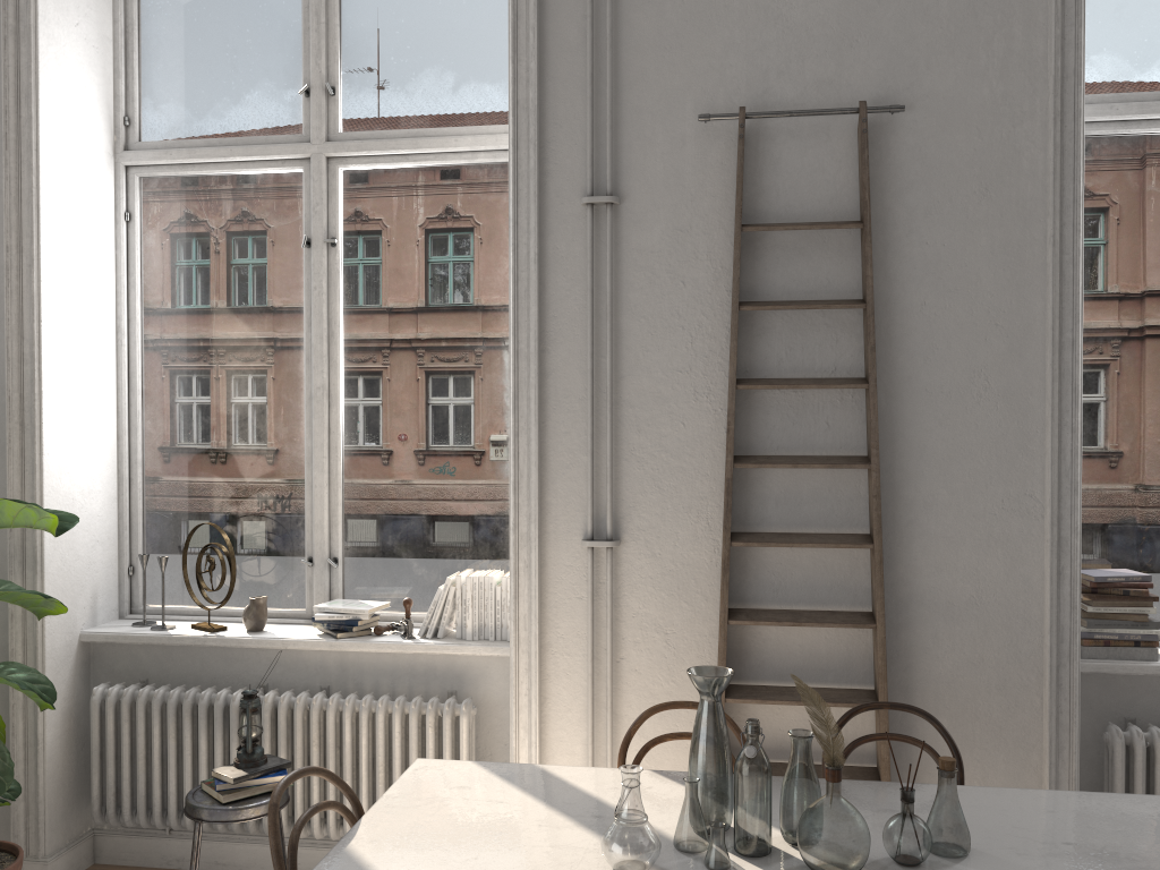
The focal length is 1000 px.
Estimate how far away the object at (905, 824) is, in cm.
224.1
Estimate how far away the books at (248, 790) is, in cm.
342.5
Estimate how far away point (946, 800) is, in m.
2.251
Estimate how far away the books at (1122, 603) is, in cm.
351.9
